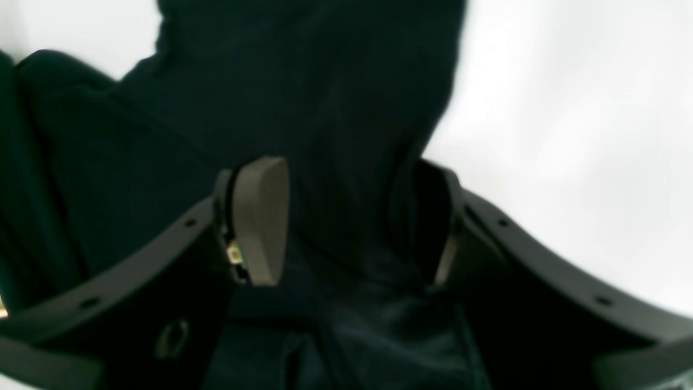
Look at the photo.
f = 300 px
Prompt: Camera distance of the spot at pixel 647,37, in meters? No need to be exact. Answer in a sentence.
Response: The camera is separated from the spot at pixel 647,37 by 0.09 metres.

Prompt: Does the camera see the spot at pixel 679,87 at a greater distance than the spot at pixel 46,40? Yes or no?
Response: no

Prompt: What is the depth value of the spot at pixel 664,57, in meters? No need to be exact. Answer in a sentence.
Response: The spot at pixel 664,57 sits 0.09 metres from the camera.

Prompt: What's the camera's distance to the spot at pixel 19,26, in meters? No need to be exact. Answer in a sentence.
Response: The camera sees the spot at pixel 19,26 at a depth of 0.22 metres.

Prompt: Depth reading at the spot at pixel 669,51, in meters? No need to be exact. Answer in a sentence.
Response: The spot at pixel 669,51 appears at a camera distance of 0.09 metres.

